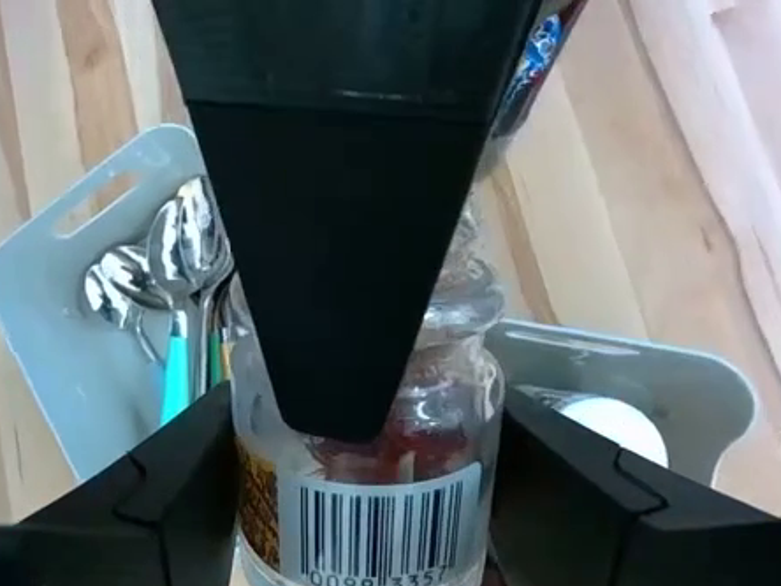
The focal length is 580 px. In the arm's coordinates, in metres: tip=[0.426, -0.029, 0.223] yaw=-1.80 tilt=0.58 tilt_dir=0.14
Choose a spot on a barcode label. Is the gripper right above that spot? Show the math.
Barcode label: at (366, 502)
Going straight down, the gripper lands at: (365, 410)
Error right in the picture ≈ 0.005 m
Error up in the picture ≈ -0.012 m
Picture right, in the arm's axes = (cos(yaw), sin(yaw)) = (cos(-1.80), sin(-1.80)) = (-0.227, -0.974)
Picture up, in the arm's axes = (-sin(yaw), cos(yaw)) = (0.974, -0.227)
Move = error right × picture right + error up × picture up = 0.005 × (-0.227, -0.974) + (-0.012) × (0.974, -0.227) = (-0.013, -0.002) m
New position = tip + move = (0.426, -0.029) + (-0.013, -0.002) = (0.413, -0.031) m
Length of the move = √((-0.013)² + (-0.002)²) = 0.013 m
Lined up (within 0.02 m)? 0.013 < 0.02, so yes
